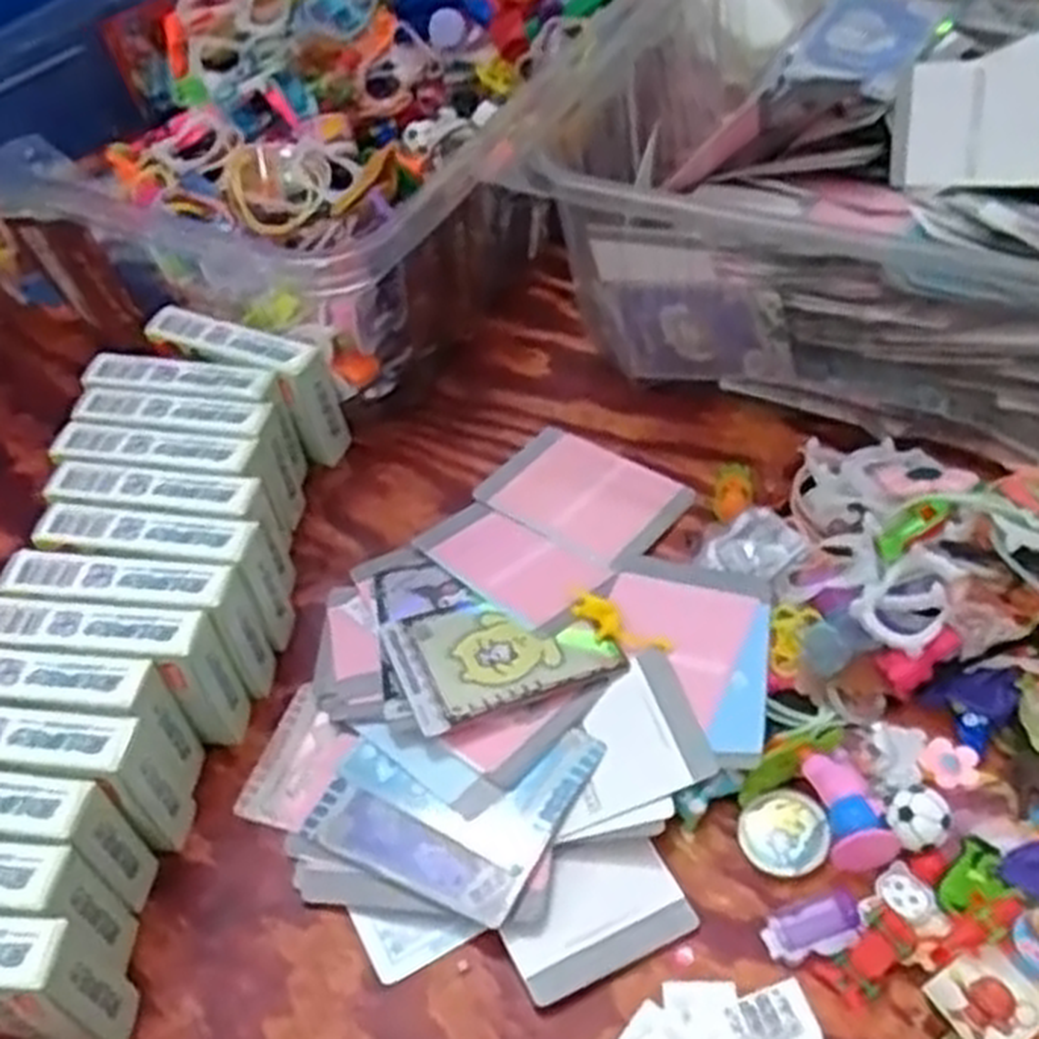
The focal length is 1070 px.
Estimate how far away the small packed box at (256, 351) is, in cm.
53.5
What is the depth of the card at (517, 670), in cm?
43.9
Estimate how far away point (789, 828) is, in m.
0.38
